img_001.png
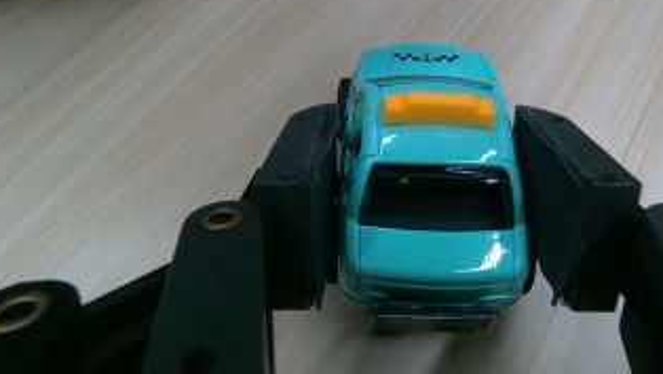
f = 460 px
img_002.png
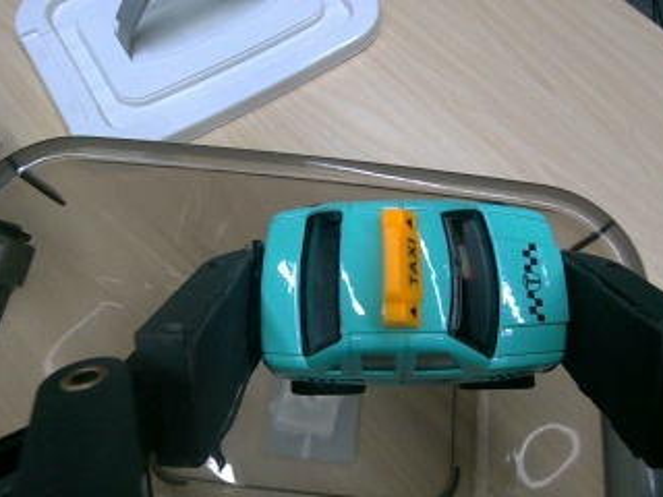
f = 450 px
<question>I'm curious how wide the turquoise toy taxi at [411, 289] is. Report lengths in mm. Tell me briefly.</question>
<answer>The turquoise toy taxi at [411, 289]: about 34 millimeters.</answer>
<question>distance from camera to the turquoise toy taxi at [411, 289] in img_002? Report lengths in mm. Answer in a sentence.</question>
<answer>The turquoise toy taxi at [411, 289] in img_002 sits about 80 millimeters away.</answer>
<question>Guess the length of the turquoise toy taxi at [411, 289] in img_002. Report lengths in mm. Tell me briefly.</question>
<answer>About 58 millimeters, I think.</answer>
